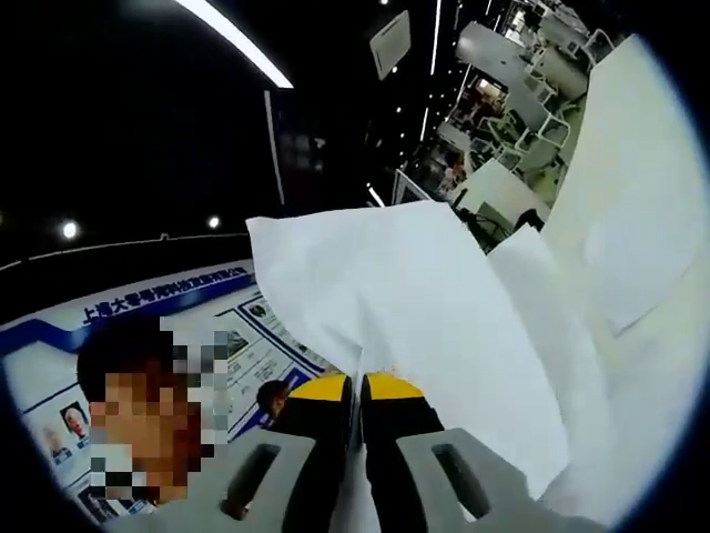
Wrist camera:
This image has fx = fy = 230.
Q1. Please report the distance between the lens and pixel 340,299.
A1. approximately 14.0 centimetres

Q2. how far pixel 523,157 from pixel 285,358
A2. approximately 297.6 centimetres

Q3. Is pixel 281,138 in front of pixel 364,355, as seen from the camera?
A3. no

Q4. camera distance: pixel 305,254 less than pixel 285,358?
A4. yes

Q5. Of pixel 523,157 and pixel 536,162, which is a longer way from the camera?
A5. pixel 523,157

